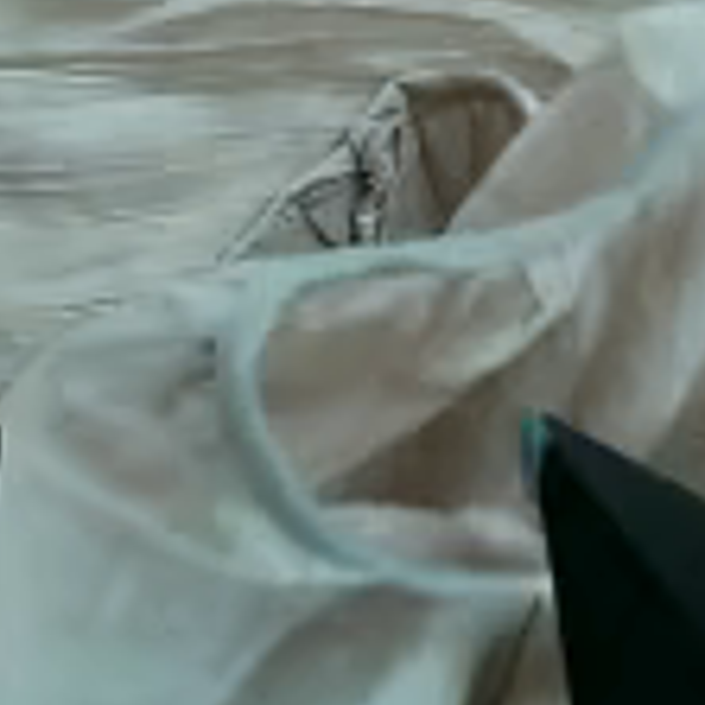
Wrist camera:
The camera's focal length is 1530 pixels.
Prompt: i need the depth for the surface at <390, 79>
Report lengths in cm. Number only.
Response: 26.0

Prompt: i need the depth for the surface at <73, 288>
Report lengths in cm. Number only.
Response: 24.7

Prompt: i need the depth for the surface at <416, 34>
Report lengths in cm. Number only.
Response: 26.0

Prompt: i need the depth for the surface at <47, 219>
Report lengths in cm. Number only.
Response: 24.4

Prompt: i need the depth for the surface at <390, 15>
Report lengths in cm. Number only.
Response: 25.8

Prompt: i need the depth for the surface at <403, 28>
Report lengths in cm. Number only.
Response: 25.9

